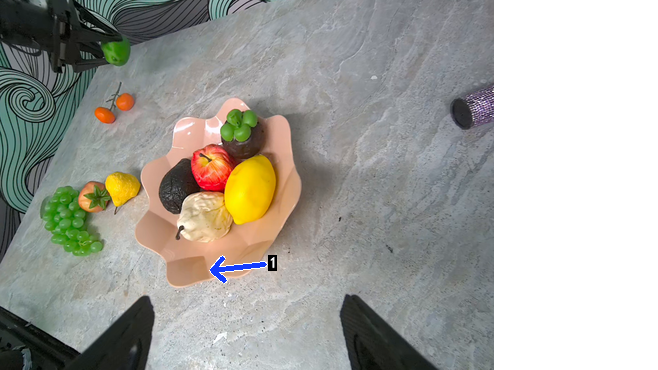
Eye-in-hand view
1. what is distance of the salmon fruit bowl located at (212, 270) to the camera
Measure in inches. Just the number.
10.8
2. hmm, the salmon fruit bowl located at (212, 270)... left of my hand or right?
left
